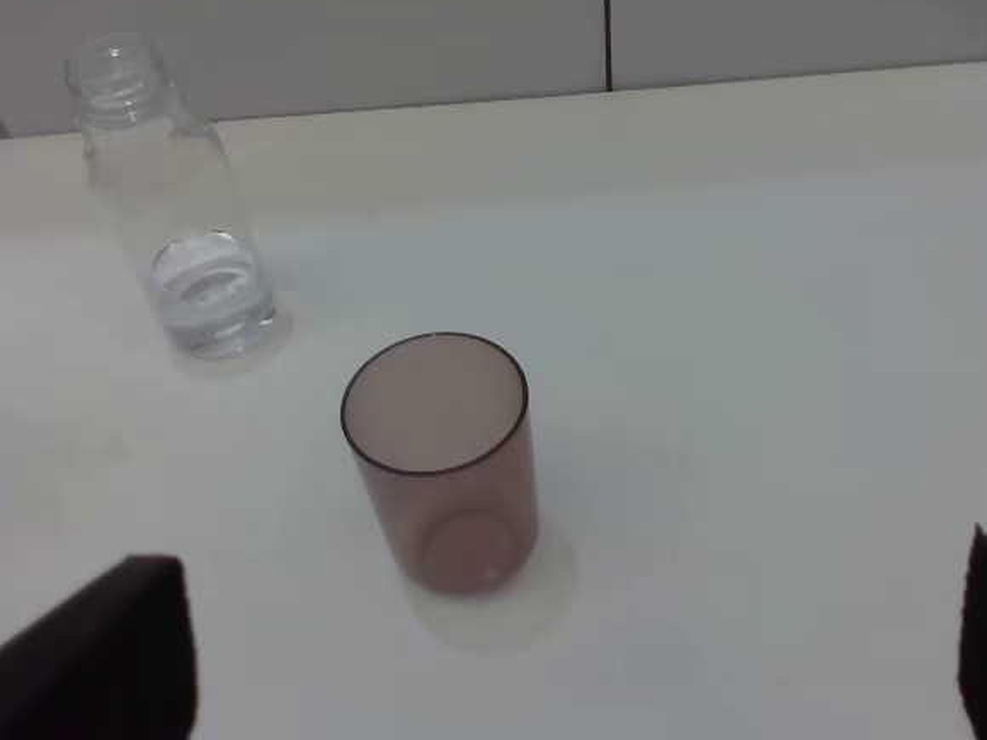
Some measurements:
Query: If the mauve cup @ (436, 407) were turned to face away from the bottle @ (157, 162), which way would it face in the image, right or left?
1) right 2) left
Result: 1)
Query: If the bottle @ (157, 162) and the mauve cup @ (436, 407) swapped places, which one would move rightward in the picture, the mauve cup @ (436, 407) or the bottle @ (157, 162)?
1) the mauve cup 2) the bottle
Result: 2)
